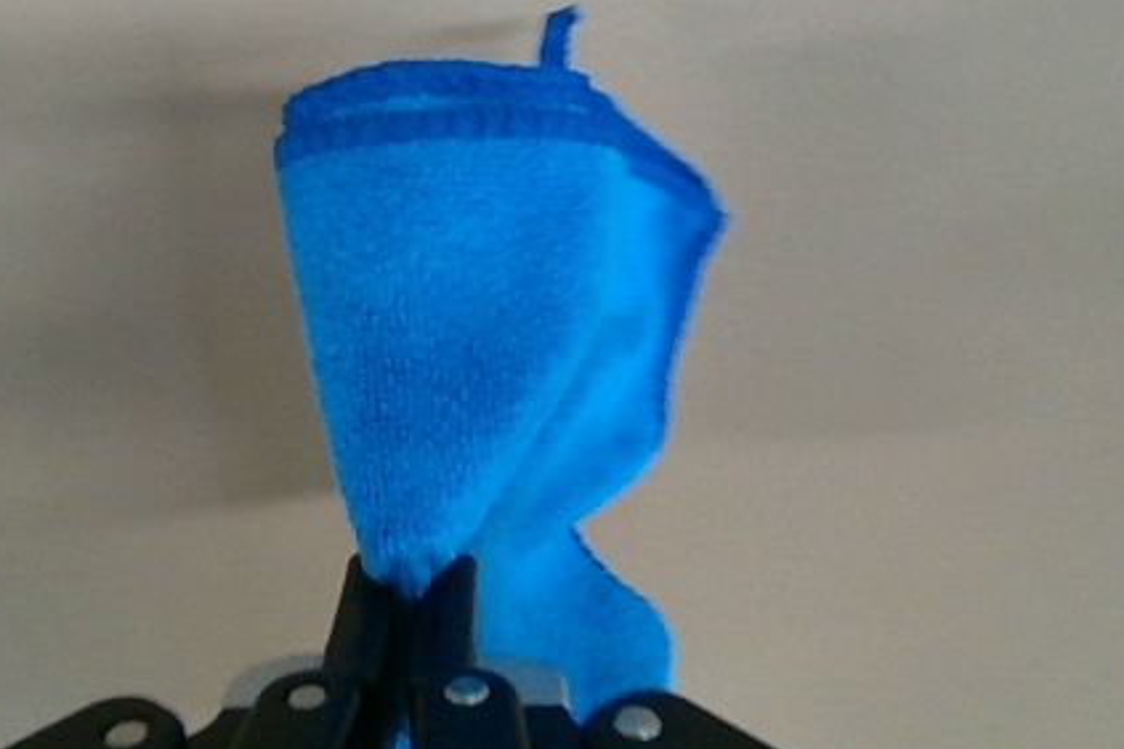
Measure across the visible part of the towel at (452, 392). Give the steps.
Physical size ≈ 5.7 cm
Endpoints: (324, 425), (680, 336)
Size in pixels = sqrt((680 - 324)^2 + (425 - 336)^2) = 367 px
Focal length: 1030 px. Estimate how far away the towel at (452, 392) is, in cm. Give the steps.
Distance = focal length * physical size / size in pixels = 1030 * 5.7 / 367 = 16.0 cm
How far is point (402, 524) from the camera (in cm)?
15.0
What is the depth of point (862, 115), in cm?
35.8
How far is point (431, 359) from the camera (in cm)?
15.1
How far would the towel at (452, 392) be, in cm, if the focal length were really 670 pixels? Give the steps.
Distance = focal length * physical size / size in pixels = 670 * 5.7 / 367 = 10.4 cm
